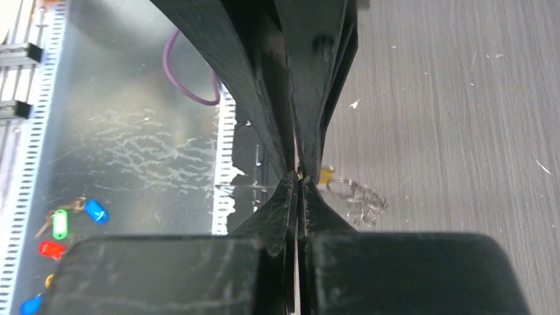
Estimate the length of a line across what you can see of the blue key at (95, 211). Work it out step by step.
True span ≈ 4.7 cm
Opposite edges: (86, 202), (105, 221)
Span in the image = √((105 − 86)² + (221 − 202)²) = 27 px
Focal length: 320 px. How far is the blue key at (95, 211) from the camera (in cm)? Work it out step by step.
Depth = focal length × true span ÷ span in the image = 320 × 4.7 ÷ 27 = 55.7 cm
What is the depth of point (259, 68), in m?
0.119
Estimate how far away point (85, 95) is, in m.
0.581
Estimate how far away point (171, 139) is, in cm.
53.9
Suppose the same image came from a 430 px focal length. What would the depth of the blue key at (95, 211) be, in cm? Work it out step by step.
Depth = focal length × true span ÷ span in the image = 430 × 4.7 ÷ 27 = 74.9 cm
